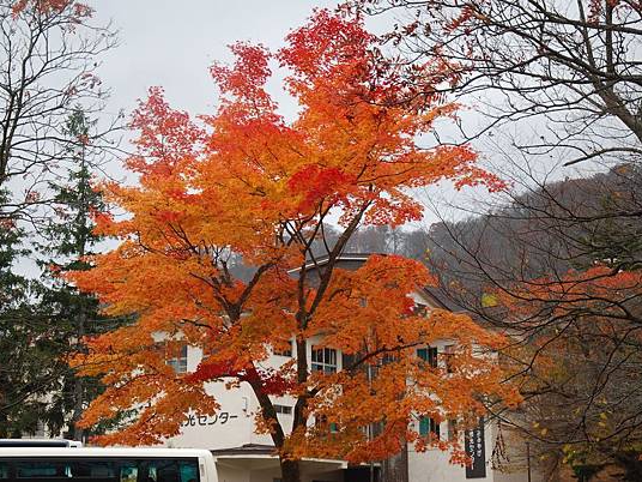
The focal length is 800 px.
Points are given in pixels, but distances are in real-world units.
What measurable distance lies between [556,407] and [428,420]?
12156 millimetres

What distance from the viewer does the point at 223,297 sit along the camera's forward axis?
18.9 metres

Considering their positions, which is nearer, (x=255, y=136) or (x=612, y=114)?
(x=612, y=114)

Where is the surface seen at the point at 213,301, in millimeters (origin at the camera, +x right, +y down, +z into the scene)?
(-2527, 1425, 18900)

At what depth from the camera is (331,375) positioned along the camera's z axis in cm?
1814

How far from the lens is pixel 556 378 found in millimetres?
18142

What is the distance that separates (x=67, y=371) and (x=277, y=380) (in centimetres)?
852

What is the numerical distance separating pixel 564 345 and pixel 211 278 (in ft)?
27.0

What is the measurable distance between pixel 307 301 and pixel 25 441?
737 cm

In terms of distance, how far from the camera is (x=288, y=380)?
65.2ft

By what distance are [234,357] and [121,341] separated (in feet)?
9.04

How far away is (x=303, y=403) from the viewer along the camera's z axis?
60.7ft

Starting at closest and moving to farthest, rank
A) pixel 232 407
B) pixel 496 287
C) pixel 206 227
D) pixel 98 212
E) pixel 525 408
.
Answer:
pixel 496 287
pixel 98 212
pixel 206 227
pixel 525 408
pixel 232 407

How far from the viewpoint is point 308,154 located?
1689 cm

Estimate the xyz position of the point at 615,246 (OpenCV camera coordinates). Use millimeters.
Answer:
(3179, 58, 8709)

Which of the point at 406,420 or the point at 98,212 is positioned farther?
the point at 406,420

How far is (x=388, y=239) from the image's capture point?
44.0m

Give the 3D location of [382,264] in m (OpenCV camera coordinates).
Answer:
(1.43, 0.54, 18.65)

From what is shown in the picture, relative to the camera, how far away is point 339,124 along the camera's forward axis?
17.0 metres

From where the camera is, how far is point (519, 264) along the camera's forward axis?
11831 millimetres

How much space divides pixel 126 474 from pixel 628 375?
9188 millimetres

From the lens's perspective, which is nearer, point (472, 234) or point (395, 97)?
point (395, 97)

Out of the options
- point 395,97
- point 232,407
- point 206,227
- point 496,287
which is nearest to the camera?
point 395,97
